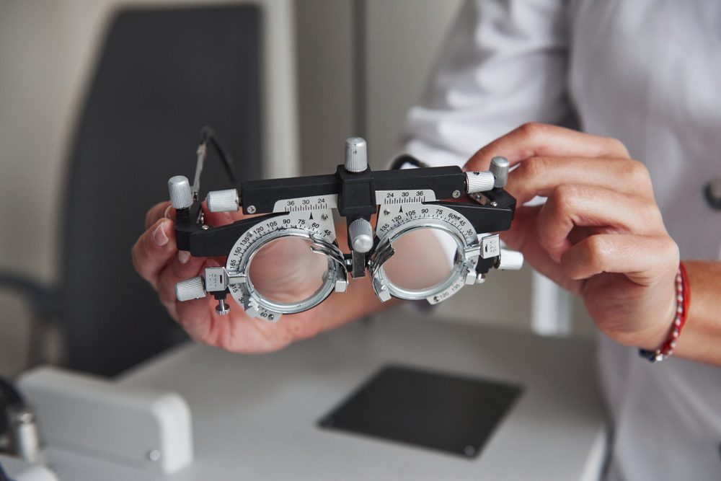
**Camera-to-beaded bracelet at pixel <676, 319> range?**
53.6 cm

